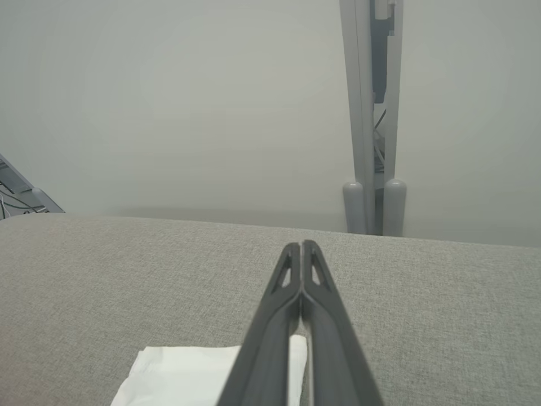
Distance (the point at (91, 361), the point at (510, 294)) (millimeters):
345
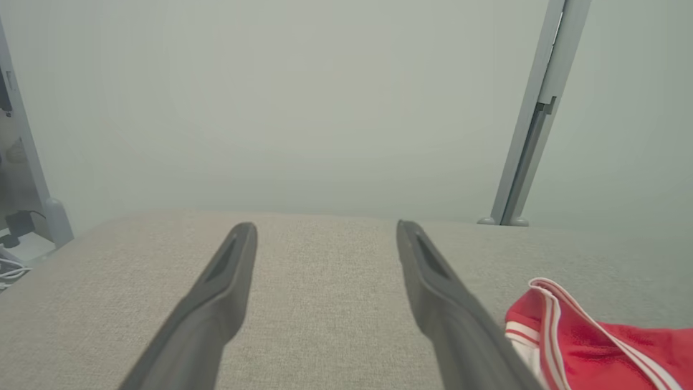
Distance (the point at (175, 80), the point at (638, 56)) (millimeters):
856
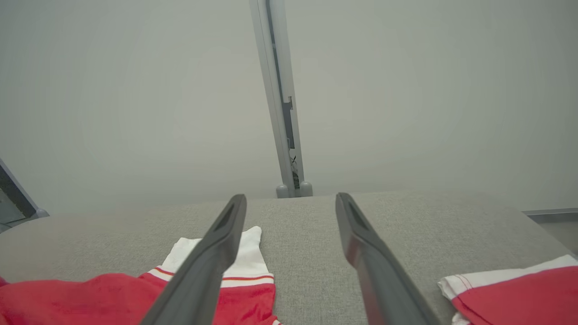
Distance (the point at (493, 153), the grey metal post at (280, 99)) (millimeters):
611
